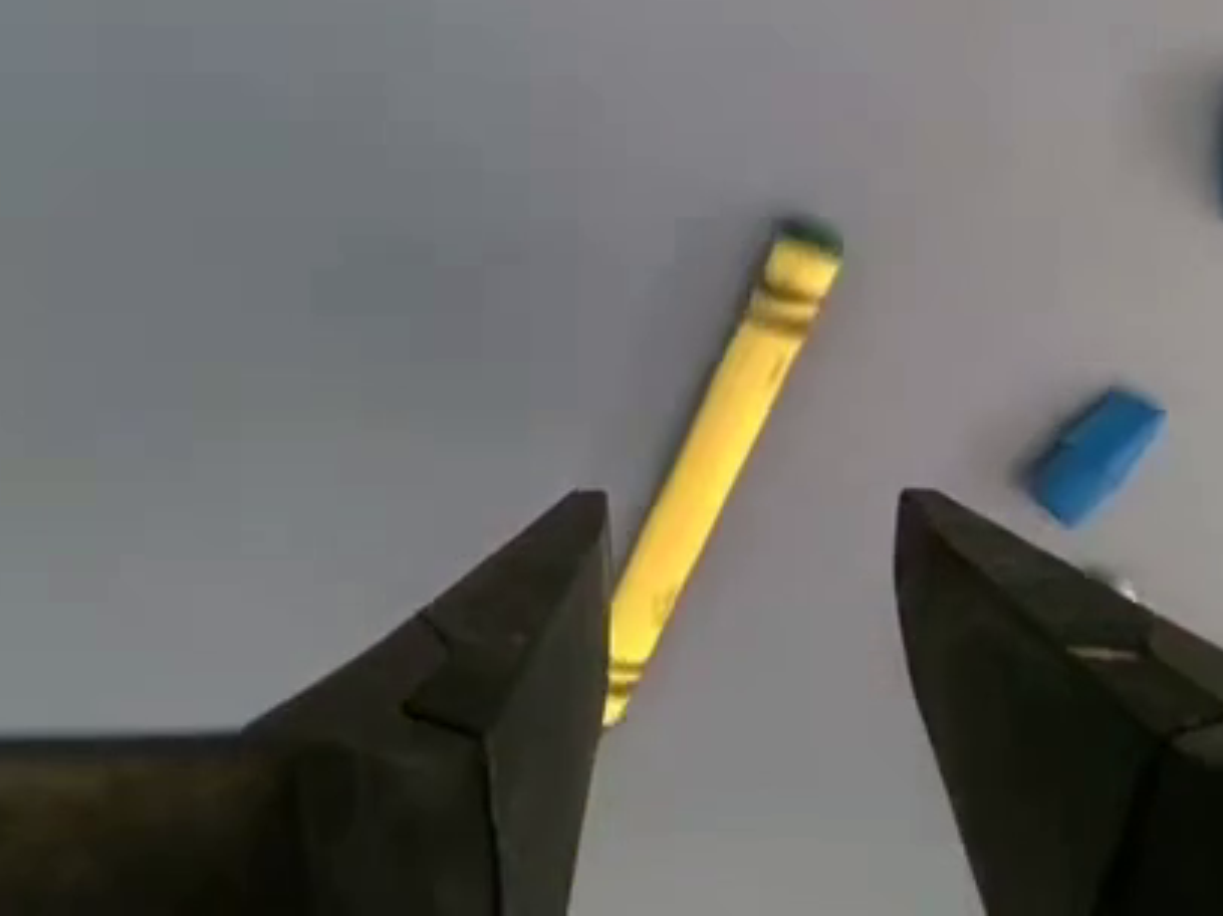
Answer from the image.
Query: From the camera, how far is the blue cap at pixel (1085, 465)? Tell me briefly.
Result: Maybe 15.7 centimeters.
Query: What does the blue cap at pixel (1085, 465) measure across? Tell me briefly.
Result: Something like 1.2 centimeters.
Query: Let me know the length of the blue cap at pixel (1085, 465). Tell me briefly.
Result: 2.5 centimeters, roughly.
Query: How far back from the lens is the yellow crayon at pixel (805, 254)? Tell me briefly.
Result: I'd estimate 12.7 centimeters.
